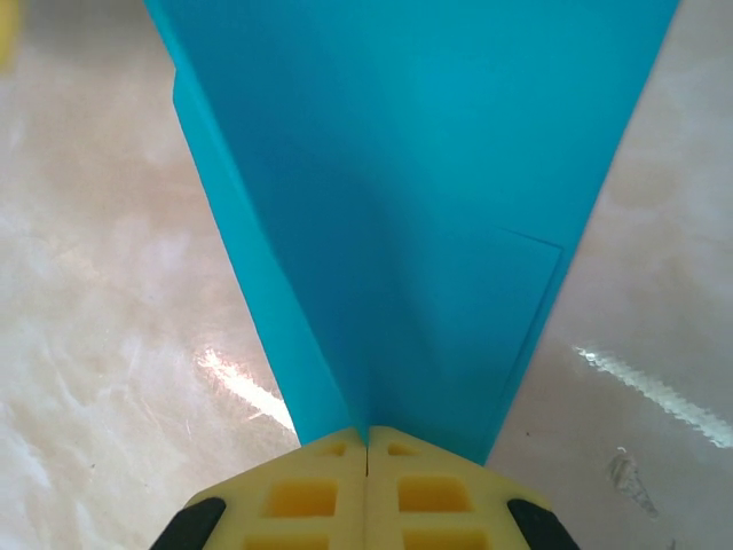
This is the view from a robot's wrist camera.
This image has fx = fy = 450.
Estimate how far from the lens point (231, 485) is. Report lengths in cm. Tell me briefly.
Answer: From the lens, point (231, 485) is about 6.7 centimeters away.
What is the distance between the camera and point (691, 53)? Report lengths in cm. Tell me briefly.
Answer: From the viewpoint of this photo, point (691, 53) is 8.1 centimeters away.
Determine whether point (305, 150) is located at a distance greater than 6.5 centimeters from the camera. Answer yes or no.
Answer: Yes.
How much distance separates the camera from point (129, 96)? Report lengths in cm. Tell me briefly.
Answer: In this image, the depth of point (129, 96) is roughly 10.8 centimeters.
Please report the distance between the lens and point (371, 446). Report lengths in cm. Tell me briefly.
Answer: From the viewpoint of this photo, point (371, 446) is 8.0 centimeters away.
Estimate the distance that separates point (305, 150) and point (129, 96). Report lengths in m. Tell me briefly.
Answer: Straight-line distance, point (305, 150) to point (129, 96): 0.047 meters.
